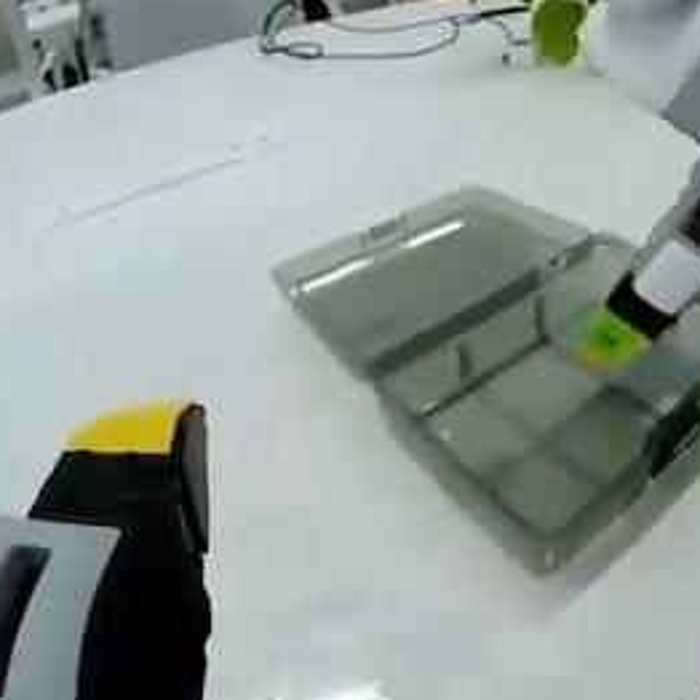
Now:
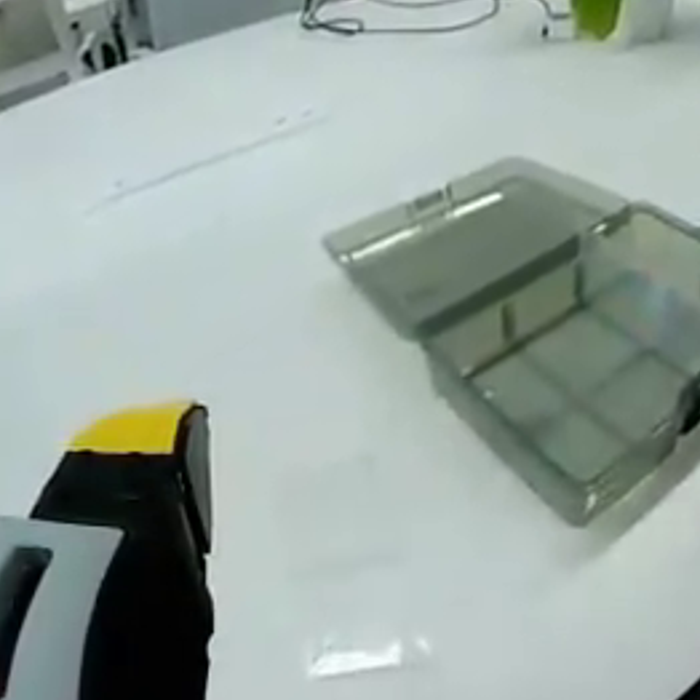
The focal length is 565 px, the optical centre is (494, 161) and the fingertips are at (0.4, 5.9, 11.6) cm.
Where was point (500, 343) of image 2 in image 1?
[458, 381]
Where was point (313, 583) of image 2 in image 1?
[271, 634]
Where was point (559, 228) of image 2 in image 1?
[519, 260]
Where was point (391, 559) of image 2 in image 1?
[348, 609]
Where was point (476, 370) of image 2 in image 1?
[433, 409]
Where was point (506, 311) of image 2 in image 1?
[463, 347]
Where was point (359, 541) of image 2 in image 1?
[314, 589]
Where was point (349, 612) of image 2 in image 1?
[310, 664]
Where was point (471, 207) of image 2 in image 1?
[427, 237]
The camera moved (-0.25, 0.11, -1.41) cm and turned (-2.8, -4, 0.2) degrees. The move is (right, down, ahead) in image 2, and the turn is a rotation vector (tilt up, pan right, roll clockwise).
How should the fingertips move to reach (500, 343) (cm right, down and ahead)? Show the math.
Same point in image 1: (458, 381)
Lens distortion: small
Corrected for the turn = (458, 381) rotated by (2.8, 4, -0.2) degrees = (498, 349)
Shift in y = 349 - 343 = 6 px, too small to triangulate
Depth ~ 28.9 cm
Right of the camera ~ 0.3 cm
Down from the camera ~ 9.7 cm
From the fingertips = (right, down, depth) - fingertips = (0.3, 9.7, 28.9) - (0.4, 5.9, 11.6) = (-0.1, 3.8, 17.3) cm
Would closing now pinch that exact spot? no
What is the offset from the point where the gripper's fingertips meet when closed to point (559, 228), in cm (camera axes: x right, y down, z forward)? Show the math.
Same point in image 1: (519, 260)
Lens distortion: small
Corrected for the turn = (519, 260) rotated by (2.8, 4, -0.2) degrees = (559, 232)
Shift in y = 232 - 228 = 4 px, too small to triangulate
Depth ~ 33.6 cm
Right of the camera = (x - centre x) * depth / focal length = (559 - 494) * 33.6 / 565 = 3.9 cm
Down from the camera = (y - centre y) * depth / focal length = (228 - 161) * 33.6 / 565 = 4.0 cm
From the fingertips = (right, down, depth) - fingertips = (3.9, 4.0, 33.6) - (0.4, 5.9, 11.6) = (3.5, -1.9, 22.0) cm
Would closing now pinch that exact spot? no
